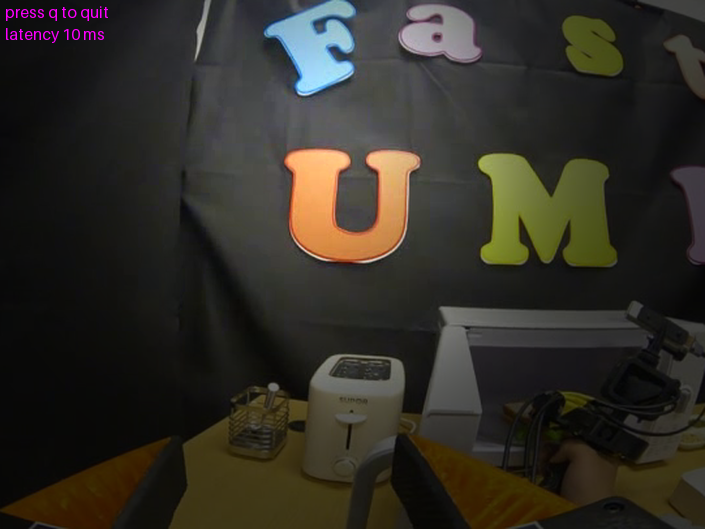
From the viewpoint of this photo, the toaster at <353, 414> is 0.42 meters away.
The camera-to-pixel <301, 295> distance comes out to 0.88 meters.
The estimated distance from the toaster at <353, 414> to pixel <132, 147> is 0.75 meters.
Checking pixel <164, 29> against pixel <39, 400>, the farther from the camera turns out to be pixel <164, 29>.
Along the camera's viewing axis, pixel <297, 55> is 0.95 meters out.
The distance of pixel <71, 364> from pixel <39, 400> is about 0.11 meters.
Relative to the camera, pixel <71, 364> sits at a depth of 0.64 meters.
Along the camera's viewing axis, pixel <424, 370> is 0.84 meters out.
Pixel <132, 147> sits 0.77 meters from the camera.
